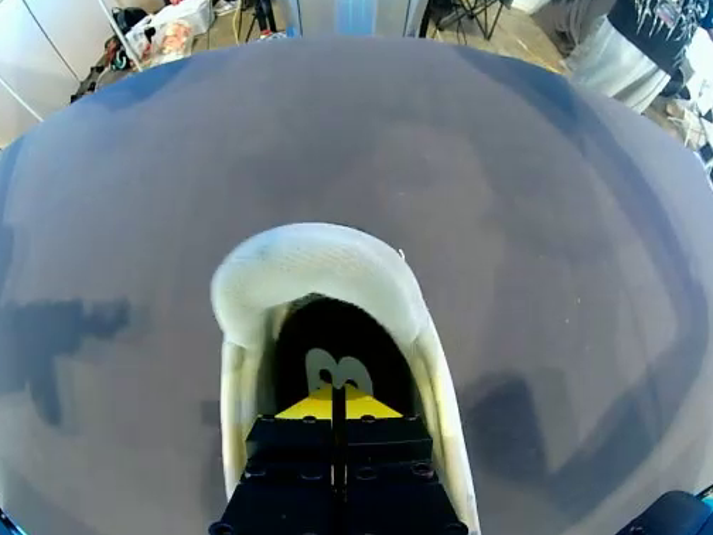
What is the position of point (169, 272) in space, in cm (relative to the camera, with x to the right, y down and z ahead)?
(-12.4, 0.3, 17.1)

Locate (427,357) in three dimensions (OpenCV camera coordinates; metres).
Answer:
(0.018, 0.022, 0.071)

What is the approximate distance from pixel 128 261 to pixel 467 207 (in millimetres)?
244

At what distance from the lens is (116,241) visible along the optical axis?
175mm

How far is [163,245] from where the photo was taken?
0.175 meters

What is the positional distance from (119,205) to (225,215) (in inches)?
4.17

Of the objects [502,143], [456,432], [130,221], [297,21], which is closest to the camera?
[456,432]

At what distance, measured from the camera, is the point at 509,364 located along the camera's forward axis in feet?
0.538

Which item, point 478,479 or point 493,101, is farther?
point 493,101

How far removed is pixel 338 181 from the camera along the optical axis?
0.191m

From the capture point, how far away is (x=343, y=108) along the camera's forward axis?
0.688ft

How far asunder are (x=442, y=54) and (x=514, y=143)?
0.404 feet

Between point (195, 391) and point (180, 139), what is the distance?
19.4 cm

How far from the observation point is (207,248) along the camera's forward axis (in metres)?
0.176

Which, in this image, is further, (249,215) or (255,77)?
(255,77)

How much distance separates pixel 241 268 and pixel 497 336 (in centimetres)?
16.4

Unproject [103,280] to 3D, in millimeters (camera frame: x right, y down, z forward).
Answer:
(-190, 9, 166)

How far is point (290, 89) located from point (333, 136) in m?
0.067

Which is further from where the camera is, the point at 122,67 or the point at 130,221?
the point at 122,67

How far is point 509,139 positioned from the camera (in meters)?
0.211

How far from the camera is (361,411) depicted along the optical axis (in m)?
0.089

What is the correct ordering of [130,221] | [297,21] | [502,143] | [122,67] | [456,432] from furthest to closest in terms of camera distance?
[122,67] → [297,21] → [502,143] → [130,221] → [456,432]

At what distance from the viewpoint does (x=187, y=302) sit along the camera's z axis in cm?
16.6
